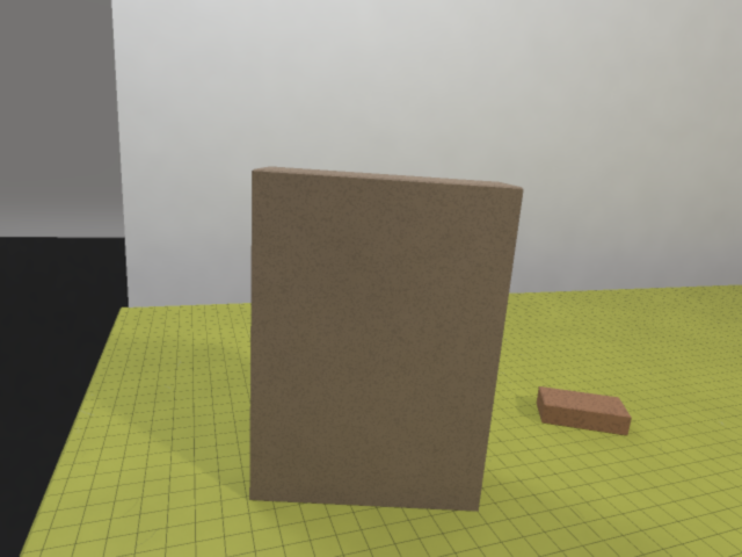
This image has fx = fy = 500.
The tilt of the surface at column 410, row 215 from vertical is 0 deg.
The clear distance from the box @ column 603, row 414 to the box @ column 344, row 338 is 8.8 cm.
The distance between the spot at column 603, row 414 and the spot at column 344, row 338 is 22.0 cm.
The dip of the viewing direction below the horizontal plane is 14 deg.
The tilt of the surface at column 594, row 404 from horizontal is 0 deg.
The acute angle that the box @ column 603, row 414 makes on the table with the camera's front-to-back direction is 80 deg.
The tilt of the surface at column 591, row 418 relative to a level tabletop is 89 deg.
